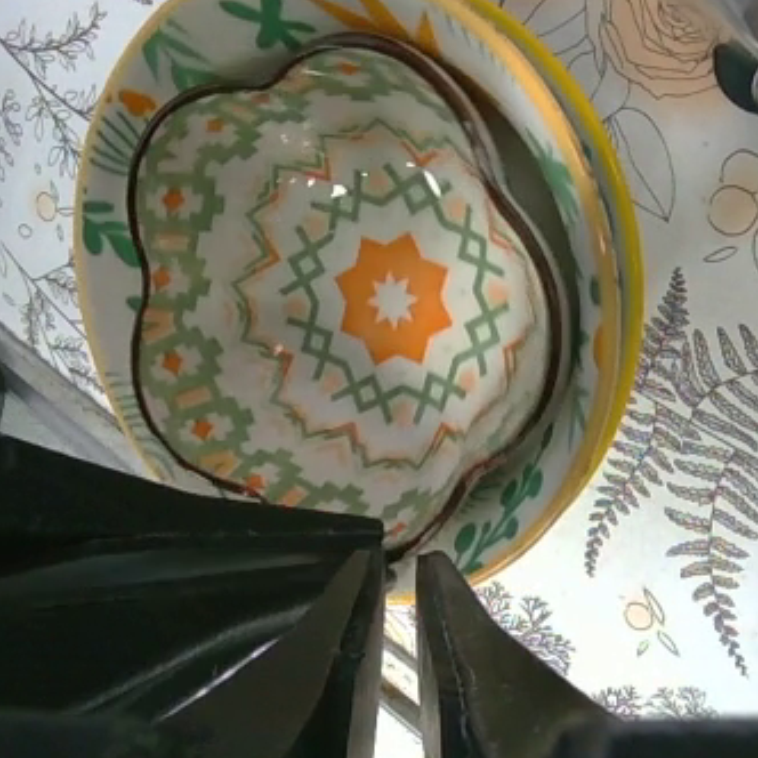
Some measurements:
<question>what sideways move puts the gripper in line with the cream flower-painted bowl at (x=252, y=12)?
1) 1.1 in to the right 2) 1.1 in to the left</question>
<answer>2</answer>
<question>How far away along the pointing direction is the cream flower-painted bowl at (x=252, y=12) from the gripper fingertips?
1) 3.4 in 2) 1.6 in</question>
<answer>1</answer>
